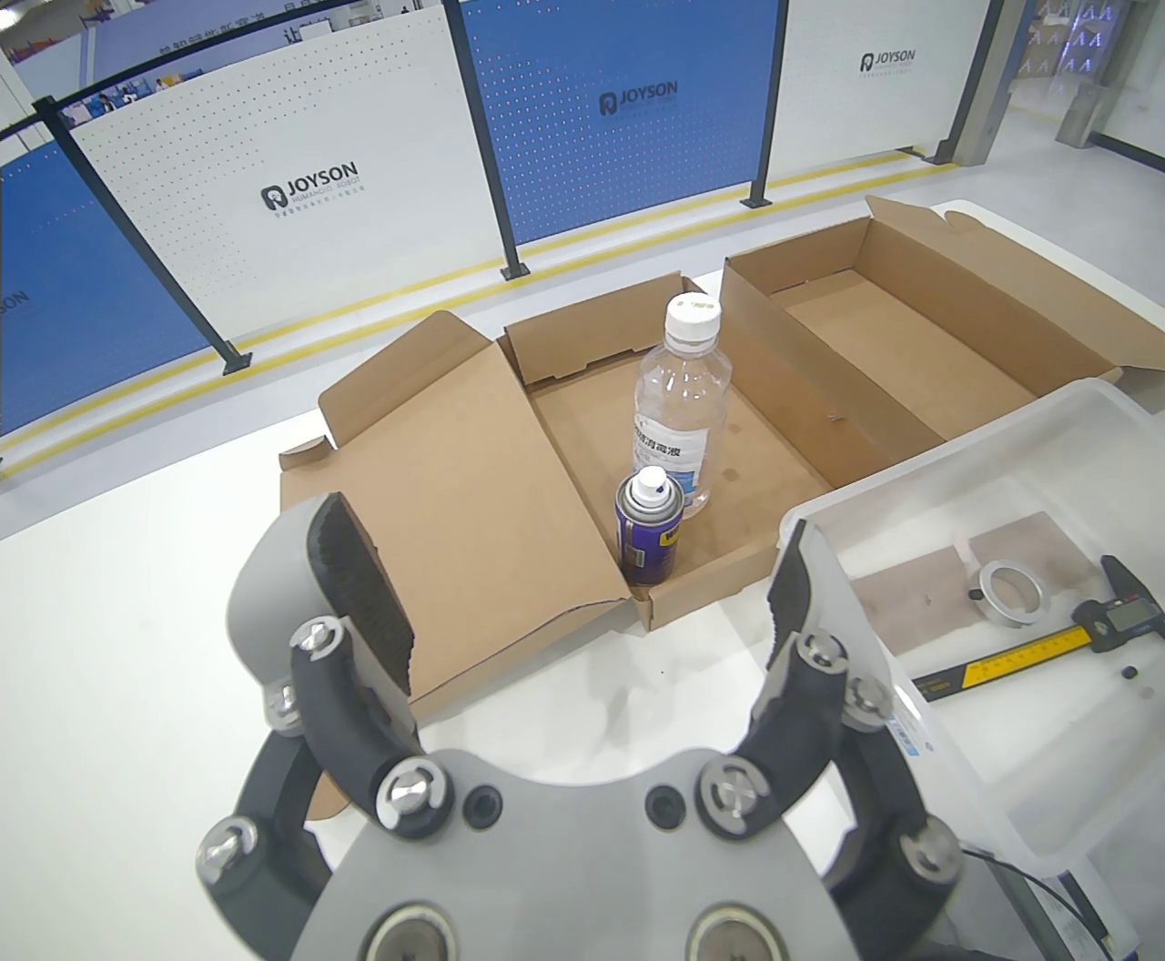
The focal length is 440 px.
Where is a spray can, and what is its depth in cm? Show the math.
Pixel: (647, 532)
Opposite edges: (616, 526), (679, 526)
Size in pixels = 679 − 616 = 63 px
Actual size ≈ 4.0 cm
Distance = focal length × actual size ÷ size in pixels = 440 × 4.0 ÷ 63 = 27.9 cm
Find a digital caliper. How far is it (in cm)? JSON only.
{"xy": [1028, 652], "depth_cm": 27.3}
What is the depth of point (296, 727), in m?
0.079
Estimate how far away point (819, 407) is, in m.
0.358
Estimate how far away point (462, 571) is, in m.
0.324
